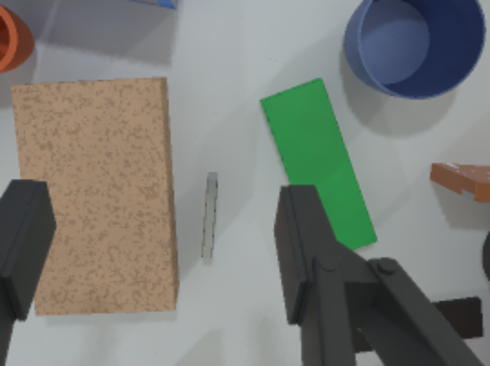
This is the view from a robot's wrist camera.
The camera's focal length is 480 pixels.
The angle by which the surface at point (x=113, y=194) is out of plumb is 90 degrees.
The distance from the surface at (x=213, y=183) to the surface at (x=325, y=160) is 8.1 centimetres.
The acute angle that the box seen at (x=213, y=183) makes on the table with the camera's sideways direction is 85 degrees.
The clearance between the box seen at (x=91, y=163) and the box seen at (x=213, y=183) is 1.9 centimetres.
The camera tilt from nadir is 14 degrees.
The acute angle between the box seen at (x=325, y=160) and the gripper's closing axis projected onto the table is 68 degrees.
